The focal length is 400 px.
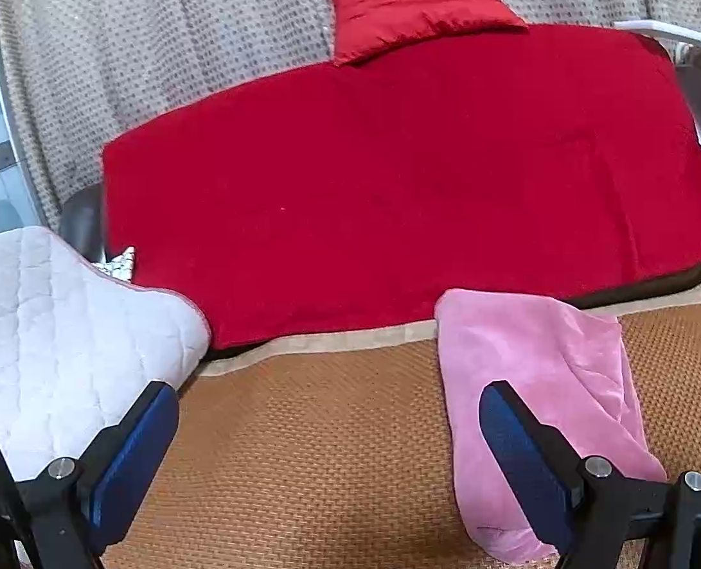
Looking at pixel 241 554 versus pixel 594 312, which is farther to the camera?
pixel 594 312

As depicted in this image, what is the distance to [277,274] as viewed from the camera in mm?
673

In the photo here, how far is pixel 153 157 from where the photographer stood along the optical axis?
2.502 feet

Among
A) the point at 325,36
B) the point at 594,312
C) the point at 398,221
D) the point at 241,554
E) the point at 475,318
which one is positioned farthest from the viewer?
the point at 325,36

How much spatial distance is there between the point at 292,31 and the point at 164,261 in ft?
2.032

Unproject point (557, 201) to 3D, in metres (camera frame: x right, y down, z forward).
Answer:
(0.346, -0.134, 0.580)

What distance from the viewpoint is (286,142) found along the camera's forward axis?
2.290 feet

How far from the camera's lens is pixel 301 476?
1.264 ft

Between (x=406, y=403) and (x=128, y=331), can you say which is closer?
(x=406, y=403)

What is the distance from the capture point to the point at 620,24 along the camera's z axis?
573mm

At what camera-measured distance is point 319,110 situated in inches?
27.14

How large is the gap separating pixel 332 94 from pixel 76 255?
0.653 meters

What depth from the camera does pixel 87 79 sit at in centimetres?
82.8

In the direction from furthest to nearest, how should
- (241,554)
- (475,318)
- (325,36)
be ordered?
(325,36)
(475,318)
(241,554)

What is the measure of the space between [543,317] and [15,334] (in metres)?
0.803

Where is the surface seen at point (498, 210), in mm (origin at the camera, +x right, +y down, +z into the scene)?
(246, -120, 610)

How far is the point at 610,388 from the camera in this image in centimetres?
29.5

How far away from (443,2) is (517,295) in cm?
62.1

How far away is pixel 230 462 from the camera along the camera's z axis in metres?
0.421

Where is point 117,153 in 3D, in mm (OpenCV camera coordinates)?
(-559, -314, 790)

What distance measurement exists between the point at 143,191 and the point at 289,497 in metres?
0.703

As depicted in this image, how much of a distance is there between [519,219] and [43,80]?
133.3 cm
